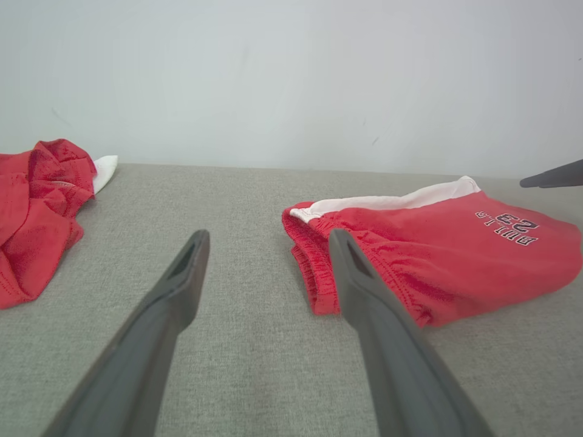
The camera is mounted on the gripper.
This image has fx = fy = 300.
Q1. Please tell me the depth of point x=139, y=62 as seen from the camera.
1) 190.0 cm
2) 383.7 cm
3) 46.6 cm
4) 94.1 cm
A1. 3) 46.6 cm

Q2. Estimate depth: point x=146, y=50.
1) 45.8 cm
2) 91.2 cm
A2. 1) 45.8 cm

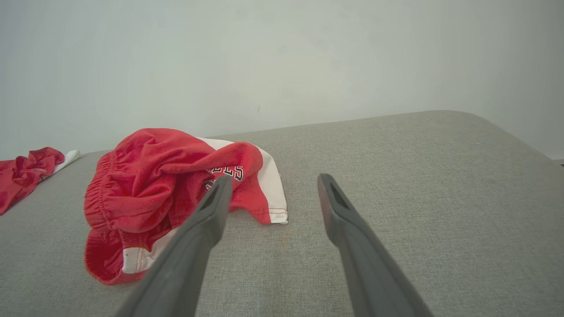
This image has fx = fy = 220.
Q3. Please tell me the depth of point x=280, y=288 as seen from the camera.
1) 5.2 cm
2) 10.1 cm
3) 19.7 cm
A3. 3) 19.7 cm

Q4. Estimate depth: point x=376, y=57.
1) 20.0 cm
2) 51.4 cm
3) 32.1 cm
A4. 2) 51.4 cm

